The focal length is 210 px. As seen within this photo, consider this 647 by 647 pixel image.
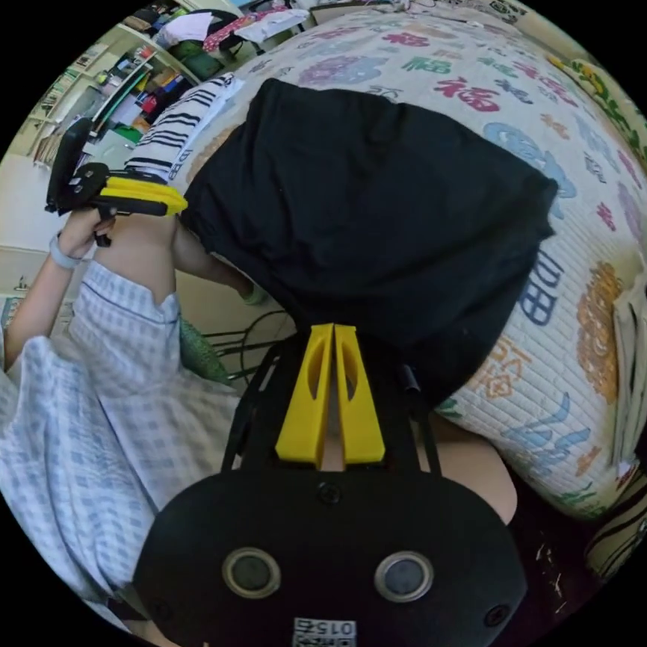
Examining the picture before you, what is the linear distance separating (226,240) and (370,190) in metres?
0.26

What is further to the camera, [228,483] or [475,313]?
[475,313]

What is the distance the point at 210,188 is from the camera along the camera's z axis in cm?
32.4

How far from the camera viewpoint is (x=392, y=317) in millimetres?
235

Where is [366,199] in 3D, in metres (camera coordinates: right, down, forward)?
(0.051, -0.151, 0.227)

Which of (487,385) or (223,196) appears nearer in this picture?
(487,385)

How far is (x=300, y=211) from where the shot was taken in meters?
0.27

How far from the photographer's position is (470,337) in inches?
7.90

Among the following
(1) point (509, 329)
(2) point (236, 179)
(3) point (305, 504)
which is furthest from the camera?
(2) point (236, 179)

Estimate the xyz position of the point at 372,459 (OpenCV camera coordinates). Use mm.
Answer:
(15, 42, 55)

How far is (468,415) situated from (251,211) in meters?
0.44

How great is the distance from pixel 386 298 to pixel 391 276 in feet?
0.09

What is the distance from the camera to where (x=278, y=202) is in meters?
0.28

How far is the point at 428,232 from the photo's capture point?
0.676ft

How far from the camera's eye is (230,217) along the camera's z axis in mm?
314

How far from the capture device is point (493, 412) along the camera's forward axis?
0.647 ft

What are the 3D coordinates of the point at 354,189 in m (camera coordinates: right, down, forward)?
(0.038, -0.171, 0.235)

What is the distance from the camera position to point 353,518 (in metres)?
0.04

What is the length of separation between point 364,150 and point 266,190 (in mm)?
158

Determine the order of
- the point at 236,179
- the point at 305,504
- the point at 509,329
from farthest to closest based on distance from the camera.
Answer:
the point at 236,179
the point at 509,329
the point at 305,504

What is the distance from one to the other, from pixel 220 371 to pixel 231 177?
34.4 centimetres

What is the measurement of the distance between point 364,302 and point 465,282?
4.74 inches
